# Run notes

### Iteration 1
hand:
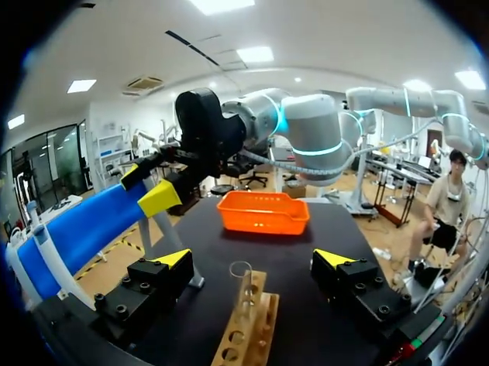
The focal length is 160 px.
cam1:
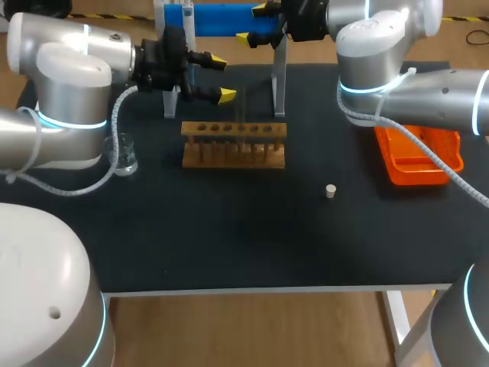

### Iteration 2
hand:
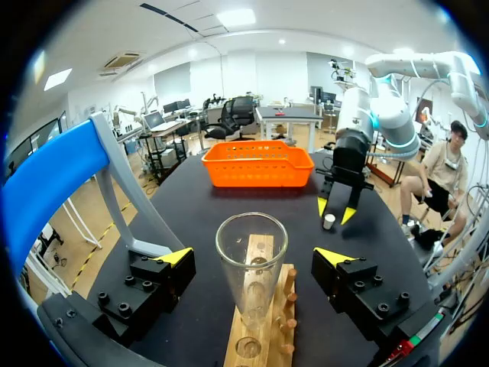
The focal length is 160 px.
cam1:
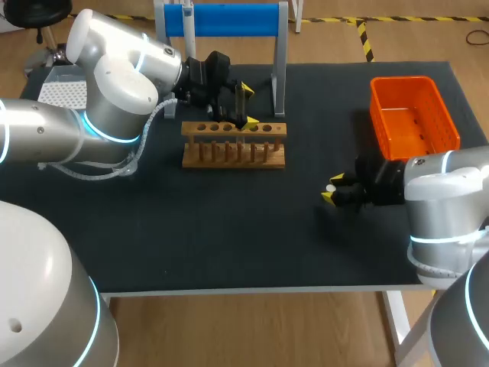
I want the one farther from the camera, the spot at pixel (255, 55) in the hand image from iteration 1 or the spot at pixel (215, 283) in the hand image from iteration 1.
The spot at pixel (255, 55) in the hand image from iteration 1 sits farther back.
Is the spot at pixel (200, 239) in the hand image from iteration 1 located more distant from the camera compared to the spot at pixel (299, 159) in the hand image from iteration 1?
yep
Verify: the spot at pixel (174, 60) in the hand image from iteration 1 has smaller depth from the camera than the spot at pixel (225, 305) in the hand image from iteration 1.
nope
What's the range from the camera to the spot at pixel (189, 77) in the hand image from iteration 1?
Maybe 3.335 m.
